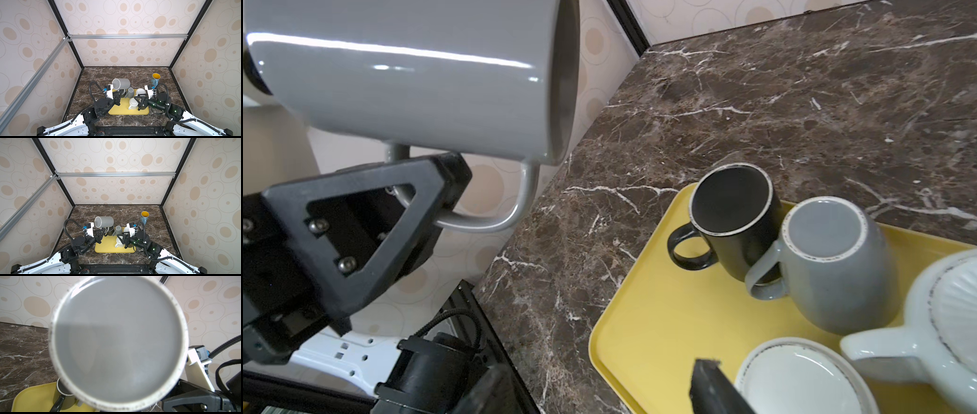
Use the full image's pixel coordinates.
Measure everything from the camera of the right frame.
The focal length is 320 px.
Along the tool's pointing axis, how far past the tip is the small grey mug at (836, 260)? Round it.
Still 11 centimeters.
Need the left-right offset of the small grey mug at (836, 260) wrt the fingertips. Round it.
Just about 16 centimeters right.
